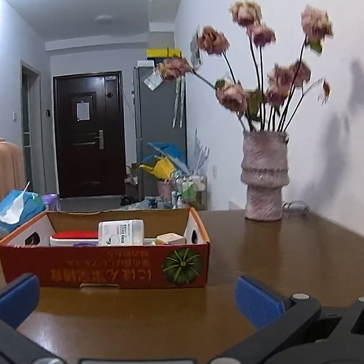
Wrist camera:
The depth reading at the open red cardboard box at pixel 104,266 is 412 millimetres.
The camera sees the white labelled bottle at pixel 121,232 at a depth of 533 millimetres.
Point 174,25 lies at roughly 3562 millimetres from the camera.
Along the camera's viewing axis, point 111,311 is 362 millimetres out.
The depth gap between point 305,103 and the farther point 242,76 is 592 millimetres.
